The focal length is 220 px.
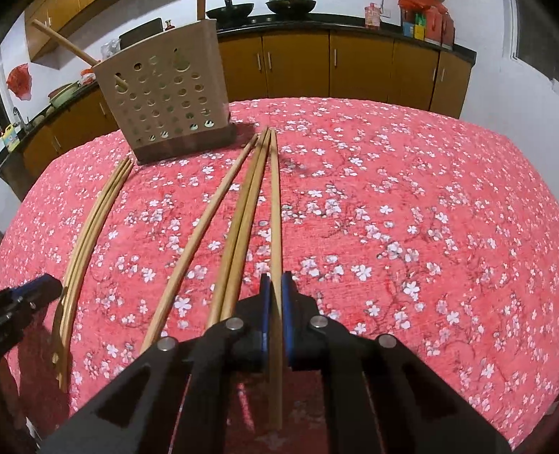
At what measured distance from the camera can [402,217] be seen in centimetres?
15.6

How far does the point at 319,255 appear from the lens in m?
0.14

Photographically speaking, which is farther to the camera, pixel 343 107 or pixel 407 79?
pixel 407 79

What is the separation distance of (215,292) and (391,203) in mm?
149

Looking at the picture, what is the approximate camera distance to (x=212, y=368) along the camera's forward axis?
0.184 feet

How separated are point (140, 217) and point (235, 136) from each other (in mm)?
142

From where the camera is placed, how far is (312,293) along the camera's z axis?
0.416 ft

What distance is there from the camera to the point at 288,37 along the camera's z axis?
2.921ft

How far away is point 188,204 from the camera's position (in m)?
0.18

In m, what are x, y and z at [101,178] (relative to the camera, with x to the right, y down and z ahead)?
(-0.247, -0.067, 0.228)

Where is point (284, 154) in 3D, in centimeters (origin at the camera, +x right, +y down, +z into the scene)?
(0.6, -7.2, 21.4)

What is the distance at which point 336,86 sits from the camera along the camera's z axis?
1.14 m

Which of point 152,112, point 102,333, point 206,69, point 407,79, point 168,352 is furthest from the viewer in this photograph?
point 407,79

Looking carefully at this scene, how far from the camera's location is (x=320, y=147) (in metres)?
0.22

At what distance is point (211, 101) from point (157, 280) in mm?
173

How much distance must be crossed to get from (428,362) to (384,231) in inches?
3.85

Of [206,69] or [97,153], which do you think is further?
[97,153]

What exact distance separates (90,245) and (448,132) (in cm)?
50.0

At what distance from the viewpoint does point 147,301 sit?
0.13m

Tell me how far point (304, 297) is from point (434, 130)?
33.6 cm

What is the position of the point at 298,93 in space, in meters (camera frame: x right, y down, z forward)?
(0.120, -0.822, 1.184)

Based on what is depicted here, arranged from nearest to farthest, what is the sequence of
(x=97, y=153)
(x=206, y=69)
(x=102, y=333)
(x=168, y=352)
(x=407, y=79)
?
1. (x=168, y=352)
2. (x=102, y=333)
3. (x=206, y=69)
4. (x=97, y=153)
5. (x=407, y=79)

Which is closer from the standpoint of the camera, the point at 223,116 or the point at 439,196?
the point at 439,196
